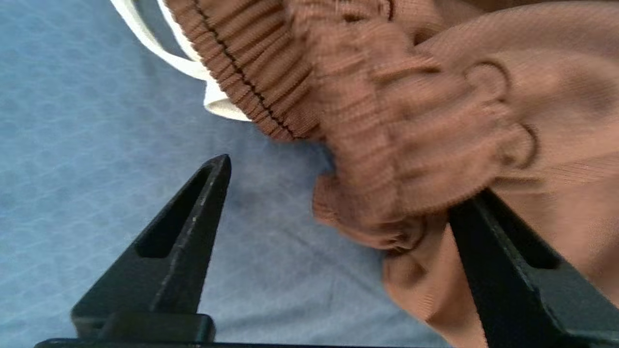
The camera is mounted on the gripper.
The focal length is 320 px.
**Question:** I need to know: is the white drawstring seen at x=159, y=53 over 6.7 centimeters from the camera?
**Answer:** Yep

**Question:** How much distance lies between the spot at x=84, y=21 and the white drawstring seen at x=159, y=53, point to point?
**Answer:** Approx. 2.8 centimeters

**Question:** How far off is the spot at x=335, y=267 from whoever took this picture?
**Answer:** Approx. 15.1 centimeters

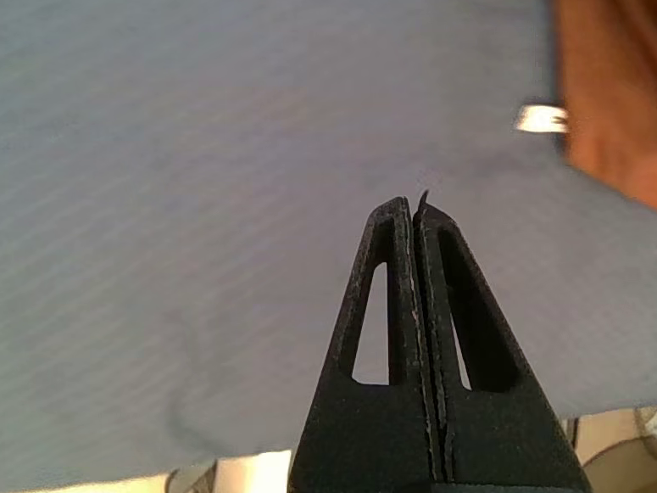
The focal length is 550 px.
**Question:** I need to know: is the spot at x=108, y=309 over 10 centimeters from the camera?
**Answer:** Yep

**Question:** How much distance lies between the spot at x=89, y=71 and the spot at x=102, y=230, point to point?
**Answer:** Approx. 5.6 centimeters

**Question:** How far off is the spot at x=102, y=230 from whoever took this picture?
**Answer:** Approx. 20.7 centimeters

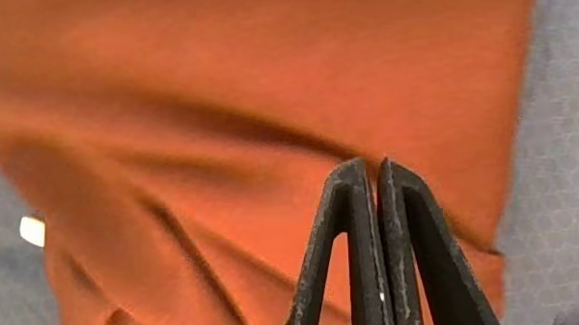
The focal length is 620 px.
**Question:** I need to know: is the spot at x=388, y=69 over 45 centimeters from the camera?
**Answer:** Nope

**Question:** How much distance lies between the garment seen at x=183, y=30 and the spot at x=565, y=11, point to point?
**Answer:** Approx. 15.0 centimeters

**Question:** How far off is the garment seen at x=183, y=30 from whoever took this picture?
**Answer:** Approx. 19.7 centimeters

